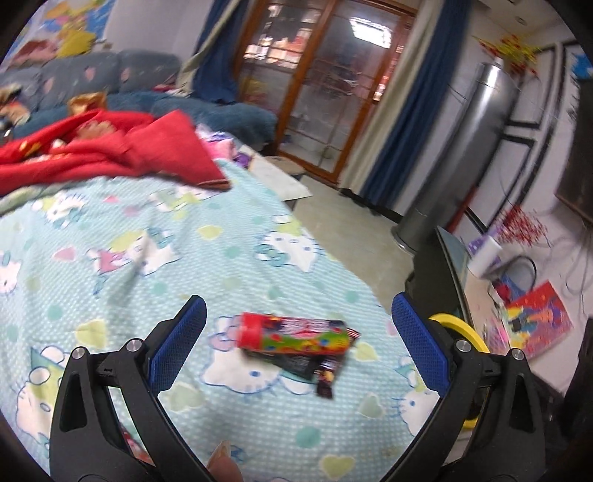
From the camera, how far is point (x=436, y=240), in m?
1.101 m

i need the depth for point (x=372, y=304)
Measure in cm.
28.8 cm

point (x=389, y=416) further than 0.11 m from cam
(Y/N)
Y

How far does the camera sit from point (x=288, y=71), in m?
1.979 m

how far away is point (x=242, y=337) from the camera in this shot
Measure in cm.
16.1 cm

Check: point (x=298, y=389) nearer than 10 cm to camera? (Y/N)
N

